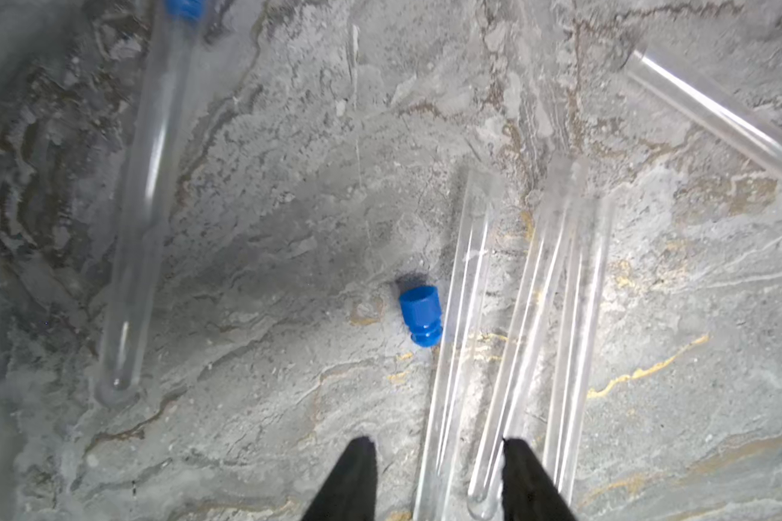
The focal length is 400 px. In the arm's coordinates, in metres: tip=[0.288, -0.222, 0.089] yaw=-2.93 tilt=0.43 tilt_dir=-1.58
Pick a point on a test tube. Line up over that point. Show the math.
Test tube: at (652, 64)
Where the gripper would land: (424, 354)
Error right in the picture ≈ 0.098 m
Error up in the picture ≈ 0.116 m
Picture right, in the arm's axes = (cos(yaw), sin(yaw)) = (cos(-2.93), sin(-2.93)) = (-0.978, -0.210)
Picture up, in the arm's axes = (-sin(yaw), cos(yaw)) = (0.210, -0.978)
Move = error right × picture right + error up × picture up = 0.098 × (-0.978, -0.210) + 0.116 × (0.210, -0.978) = (-0.071, -0.134) m
New position = tip + move = (0.288, -0.222) + (-0.071, -0.134) = (0.217, -0.356) m
Distance to move = √((-0.071)² + (-0.134)²) = 0.152 m
Already lined up (within 0.02 m)? 0.152 ≥ 0.02, so no
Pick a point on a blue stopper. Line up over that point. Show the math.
Blue stopper: at (420, 299)
Where the gripper would land: (424, 354)
Error right in the picture ≈ -0.002 m
Error up in the picture ≈ 0.025 m
Picture right, in the arm's axes = (cos(yaw), sin(yaw)) = (cos(-2.93), sin(-2.93)) = (-0.978, -0.210)
Picture up, in the arm's axes = (-sin(yaw), cos(yaw)) = (0.210, -0.978)
Move = error right × picture right + error up × picture up = -0.002 × (-0.978, -0.210) + 0.025 × (0.210, -0.978) = (0.007, -0.024) m
New position = tip + move = (0.288, -0.222) + (0.007, -0.024) = (0.295, -0.246) m
Distance to move = √(0.007² + (-0.024)²) = 0.025 m
Already lined up (within 0.02 m)? 0.025 ≥ 0.02, so no
